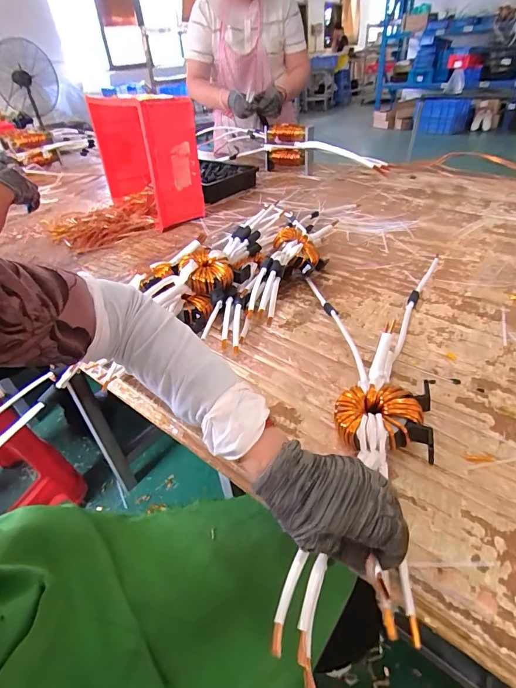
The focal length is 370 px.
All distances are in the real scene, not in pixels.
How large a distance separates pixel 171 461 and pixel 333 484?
1.097 meters

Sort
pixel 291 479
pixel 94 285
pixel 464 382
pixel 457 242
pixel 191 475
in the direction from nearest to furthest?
pixel 291 479 → pixel 94 285 → pixel 464 382 → pixel 457 242 → pixel 191 475

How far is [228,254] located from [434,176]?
85.4 cm

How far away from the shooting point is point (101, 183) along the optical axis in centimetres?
147.4

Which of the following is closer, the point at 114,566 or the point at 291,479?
the point at 291,479

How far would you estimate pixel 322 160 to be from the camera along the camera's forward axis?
1285mm

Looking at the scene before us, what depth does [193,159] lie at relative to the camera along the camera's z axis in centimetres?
96.8

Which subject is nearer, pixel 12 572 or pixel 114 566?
pixel 12 572

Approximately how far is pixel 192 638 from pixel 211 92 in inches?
68.03

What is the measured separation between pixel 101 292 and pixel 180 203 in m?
0.754

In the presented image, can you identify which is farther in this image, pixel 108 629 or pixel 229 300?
pixel 229 300

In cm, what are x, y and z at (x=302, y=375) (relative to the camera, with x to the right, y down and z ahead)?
(6.4, 4.5, 53.0)

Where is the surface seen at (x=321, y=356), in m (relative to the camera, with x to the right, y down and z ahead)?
(0.096, 0.019, 0.558)

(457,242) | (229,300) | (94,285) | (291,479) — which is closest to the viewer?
(291,479)

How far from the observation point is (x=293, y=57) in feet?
5.155

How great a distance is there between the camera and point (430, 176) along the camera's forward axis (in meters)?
1.153

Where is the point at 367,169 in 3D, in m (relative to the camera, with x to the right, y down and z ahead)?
(0.363, -0.579, 1.227)

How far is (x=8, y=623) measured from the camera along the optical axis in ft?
1.014

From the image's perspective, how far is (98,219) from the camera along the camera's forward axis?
3.502 feet

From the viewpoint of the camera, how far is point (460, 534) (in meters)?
0.351

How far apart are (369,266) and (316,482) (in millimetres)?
566

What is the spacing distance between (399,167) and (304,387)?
1.014 m

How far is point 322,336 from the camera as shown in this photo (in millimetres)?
599
